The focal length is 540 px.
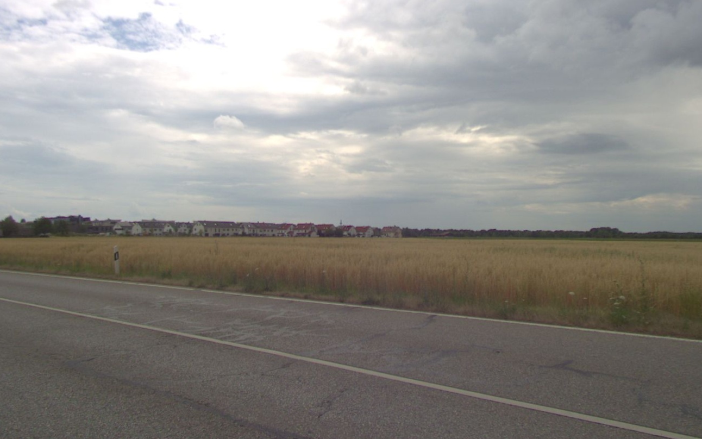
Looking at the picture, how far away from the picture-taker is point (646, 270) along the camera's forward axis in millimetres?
10822

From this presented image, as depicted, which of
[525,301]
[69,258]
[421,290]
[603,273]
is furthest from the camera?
[69,258]

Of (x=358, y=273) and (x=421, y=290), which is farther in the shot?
(x=358, y=273)

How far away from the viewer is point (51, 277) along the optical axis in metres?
18.2

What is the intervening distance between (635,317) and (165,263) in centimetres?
1444

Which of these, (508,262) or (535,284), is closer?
(535,284)

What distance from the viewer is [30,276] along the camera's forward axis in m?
19.1

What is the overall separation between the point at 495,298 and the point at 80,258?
1822 cm

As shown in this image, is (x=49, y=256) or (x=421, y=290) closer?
(x=421, y=290)

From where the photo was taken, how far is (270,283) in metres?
12.7

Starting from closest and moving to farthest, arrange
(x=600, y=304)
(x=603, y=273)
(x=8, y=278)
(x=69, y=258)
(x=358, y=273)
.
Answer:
(x=600, y=304) → (x=603, y=273) → (x=358, y=273) → (x=8, y=278) → (x=69, y=258)

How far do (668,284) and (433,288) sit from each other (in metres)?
4.28

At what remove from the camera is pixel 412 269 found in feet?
40.7

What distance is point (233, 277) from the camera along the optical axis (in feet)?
45.7

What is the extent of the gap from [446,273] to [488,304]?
2.07m

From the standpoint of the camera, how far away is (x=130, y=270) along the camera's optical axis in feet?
62.1

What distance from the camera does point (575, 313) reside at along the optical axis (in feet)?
28.0

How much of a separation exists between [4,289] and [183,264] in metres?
5.10

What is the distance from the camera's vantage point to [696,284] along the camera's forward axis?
8.69 metres

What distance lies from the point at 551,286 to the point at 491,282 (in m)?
1.10

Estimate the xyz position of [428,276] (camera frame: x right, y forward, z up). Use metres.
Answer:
(1.69, 11.91, -1.20)

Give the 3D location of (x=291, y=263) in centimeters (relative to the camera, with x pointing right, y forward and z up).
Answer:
(-162, 1463, -117)

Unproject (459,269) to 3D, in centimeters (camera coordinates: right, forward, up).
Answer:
(243, 1226, -109)
